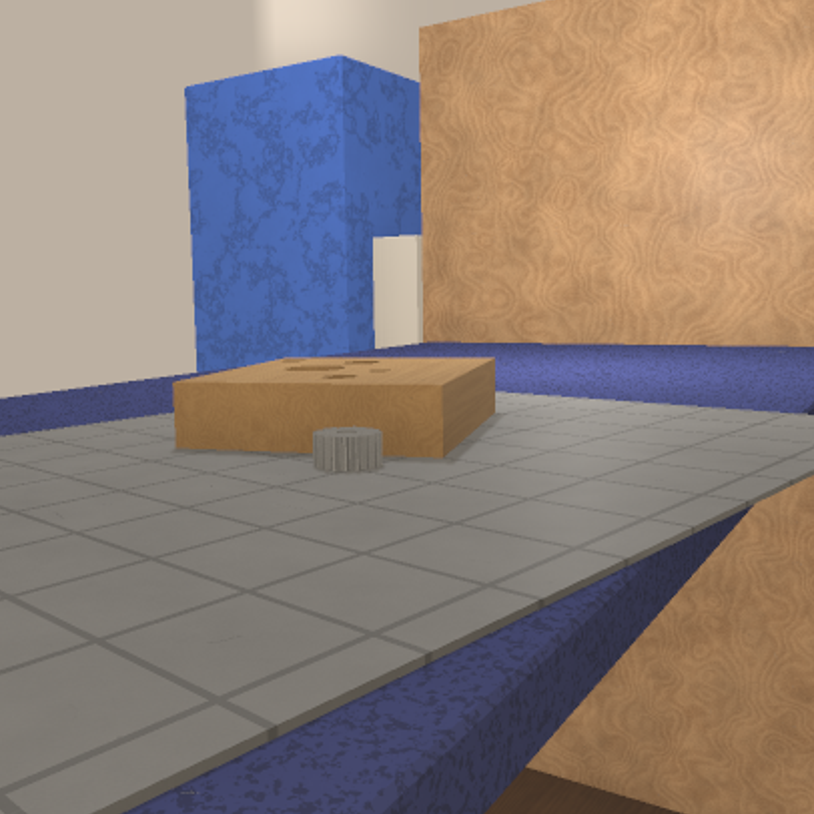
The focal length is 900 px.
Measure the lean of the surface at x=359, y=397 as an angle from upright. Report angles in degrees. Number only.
0
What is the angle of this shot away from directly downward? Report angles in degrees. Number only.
82
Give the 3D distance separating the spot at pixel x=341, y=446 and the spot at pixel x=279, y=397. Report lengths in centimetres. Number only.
7
